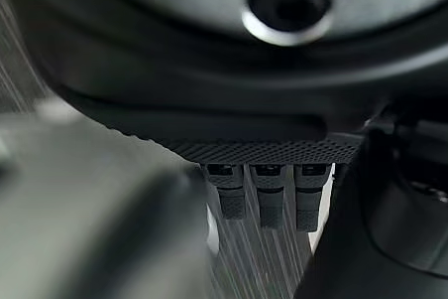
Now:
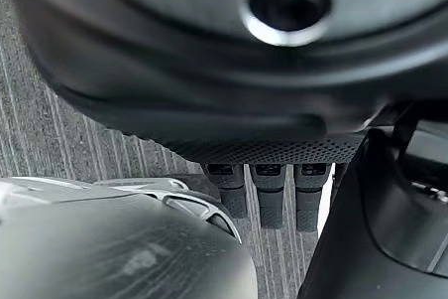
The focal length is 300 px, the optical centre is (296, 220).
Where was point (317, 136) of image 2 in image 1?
on the gripper
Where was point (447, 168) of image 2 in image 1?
on the gripper
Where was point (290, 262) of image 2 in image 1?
hidden
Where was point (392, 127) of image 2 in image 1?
on the gripper
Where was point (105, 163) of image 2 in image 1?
hidden
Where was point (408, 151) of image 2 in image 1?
on the gripper
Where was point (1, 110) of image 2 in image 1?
out of view
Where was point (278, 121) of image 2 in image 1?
on the gripper
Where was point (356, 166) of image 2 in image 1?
on the gripper
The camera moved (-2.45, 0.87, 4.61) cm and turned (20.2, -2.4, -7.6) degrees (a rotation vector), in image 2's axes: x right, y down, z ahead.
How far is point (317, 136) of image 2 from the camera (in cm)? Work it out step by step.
In image 1: it moves with the camera, so can't triangulate
Estimated depth ≈ 7.2 cm
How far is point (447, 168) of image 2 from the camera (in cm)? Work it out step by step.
In image 1: it moves with the camera, so can't triangulate
Estimated depth ≈ 6.5 cm
